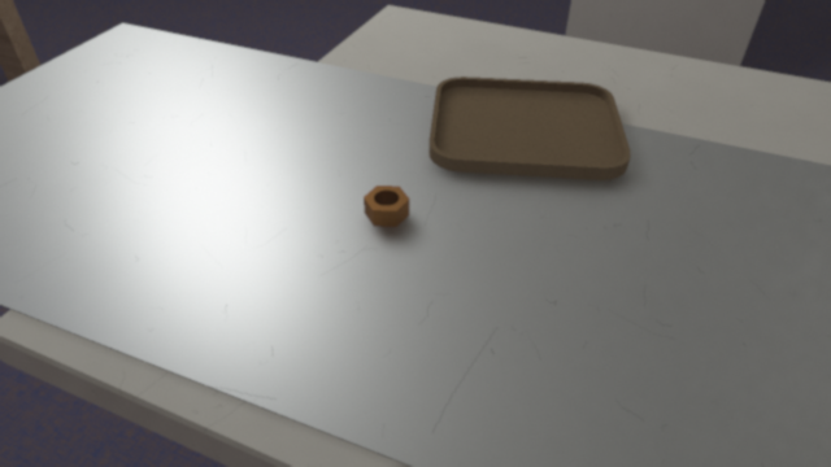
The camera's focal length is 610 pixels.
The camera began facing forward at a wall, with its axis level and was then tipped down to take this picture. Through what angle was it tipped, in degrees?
42
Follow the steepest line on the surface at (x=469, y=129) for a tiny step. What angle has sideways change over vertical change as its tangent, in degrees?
90
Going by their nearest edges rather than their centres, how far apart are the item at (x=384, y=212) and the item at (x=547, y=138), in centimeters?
4.9
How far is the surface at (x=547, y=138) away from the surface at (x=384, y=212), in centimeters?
15.5
